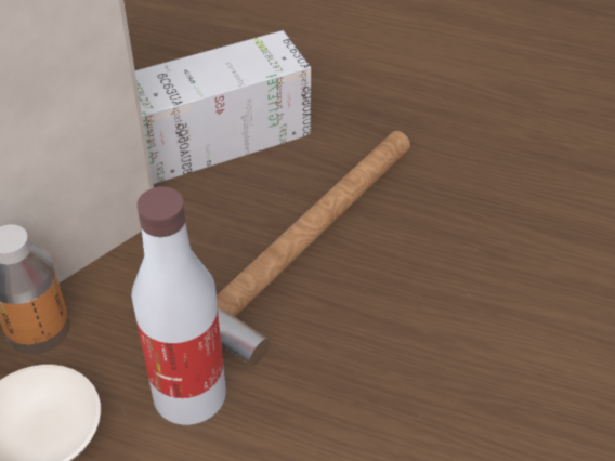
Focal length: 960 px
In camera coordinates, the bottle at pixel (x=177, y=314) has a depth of 0.680m.
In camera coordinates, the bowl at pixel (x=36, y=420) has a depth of 0.784m.
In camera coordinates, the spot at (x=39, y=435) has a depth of 0.775m.
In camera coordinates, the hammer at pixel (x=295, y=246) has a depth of 0.885m.
